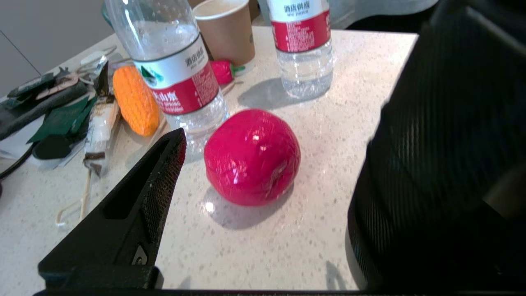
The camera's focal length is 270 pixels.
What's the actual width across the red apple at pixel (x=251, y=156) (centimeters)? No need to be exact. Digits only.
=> 8
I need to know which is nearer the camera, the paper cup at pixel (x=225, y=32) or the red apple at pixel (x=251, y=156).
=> red apple
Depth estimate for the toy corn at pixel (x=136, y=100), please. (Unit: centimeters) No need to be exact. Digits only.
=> 33
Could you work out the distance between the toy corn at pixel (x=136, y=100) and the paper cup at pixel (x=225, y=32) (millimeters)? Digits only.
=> 144
